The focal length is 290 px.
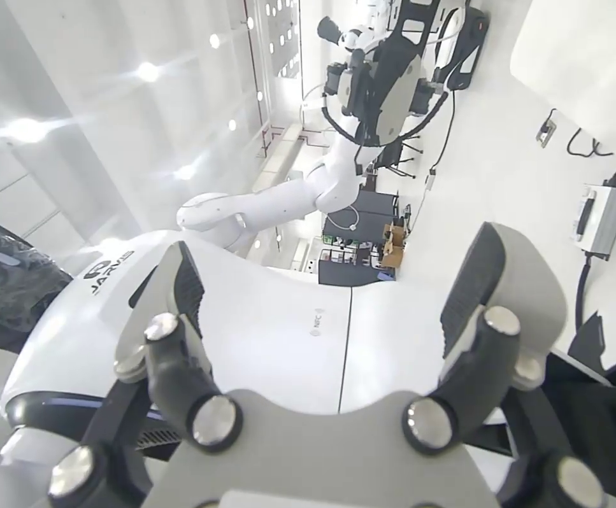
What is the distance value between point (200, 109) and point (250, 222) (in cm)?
598.8

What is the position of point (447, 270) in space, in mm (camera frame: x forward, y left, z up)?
(2483, -1253, -130)

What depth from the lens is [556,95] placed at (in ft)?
1.166

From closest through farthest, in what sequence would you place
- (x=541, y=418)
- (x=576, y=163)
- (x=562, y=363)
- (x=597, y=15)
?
(x=541, y=418)
(x=597, y=15)
(x=562, y=363)
(x=576, y=163)

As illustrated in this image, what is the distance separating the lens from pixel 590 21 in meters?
0.302

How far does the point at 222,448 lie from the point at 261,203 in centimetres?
53.4

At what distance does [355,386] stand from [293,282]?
0.535 feet

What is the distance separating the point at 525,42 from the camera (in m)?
0.442

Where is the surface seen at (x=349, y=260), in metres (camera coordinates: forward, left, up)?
(5.394, -0.805, -0.069)

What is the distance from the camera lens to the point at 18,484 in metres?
0.339

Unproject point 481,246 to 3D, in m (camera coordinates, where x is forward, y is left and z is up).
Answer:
(0.089, -0.057, 0.003)

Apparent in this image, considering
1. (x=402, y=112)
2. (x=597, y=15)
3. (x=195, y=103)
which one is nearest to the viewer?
(x=402, y=112)

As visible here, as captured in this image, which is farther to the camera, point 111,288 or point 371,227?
point 371,227

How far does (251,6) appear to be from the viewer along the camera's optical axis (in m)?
5.818

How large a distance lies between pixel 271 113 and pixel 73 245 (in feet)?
17.279

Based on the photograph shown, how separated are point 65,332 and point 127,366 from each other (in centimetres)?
36.6

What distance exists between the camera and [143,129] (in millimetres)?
4660

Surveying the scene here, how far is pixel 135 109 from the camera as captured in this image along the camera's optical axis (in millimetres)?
4491

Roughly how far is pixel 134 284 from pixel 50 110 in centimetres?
516.2

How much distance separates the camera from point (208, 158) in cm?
594.5

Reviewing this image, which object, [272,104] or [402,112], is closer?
[402,112]

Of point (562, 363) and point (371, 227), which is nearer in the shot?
point (562, 363)

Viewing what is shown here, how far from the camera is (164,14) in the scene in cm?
445.6
